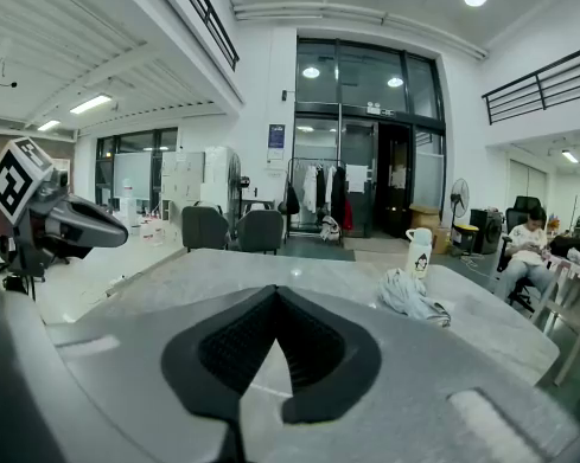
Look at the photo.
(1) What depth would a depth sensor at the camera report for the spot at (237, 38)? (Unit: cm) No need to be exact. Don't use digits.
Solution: two hundred twenty-seven centimetres
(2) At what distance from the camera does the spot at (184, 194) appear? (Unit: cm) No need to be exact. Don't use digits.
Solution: two hundred eighty-one centimetres
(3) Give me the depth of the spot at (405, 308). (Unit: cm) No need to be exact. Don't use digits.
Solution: forty-two centimetres
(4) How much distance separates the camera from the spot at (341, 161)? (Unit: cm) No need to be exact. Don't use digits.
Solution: three hundred ten centimetres
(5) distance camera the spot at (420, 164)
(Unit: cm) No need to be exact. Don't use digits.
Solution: three hundred eighteen centimetres
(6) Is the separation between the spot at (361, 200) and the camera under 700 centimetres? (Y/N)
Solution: Y
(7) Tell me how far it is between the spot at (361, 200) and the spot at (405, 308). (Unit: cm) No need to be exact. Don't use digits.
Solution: three hundred thirty-three centimetres
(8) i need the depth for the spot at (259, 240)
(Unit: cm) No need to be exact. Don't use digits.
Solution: one hundred fifty-nine centimetres
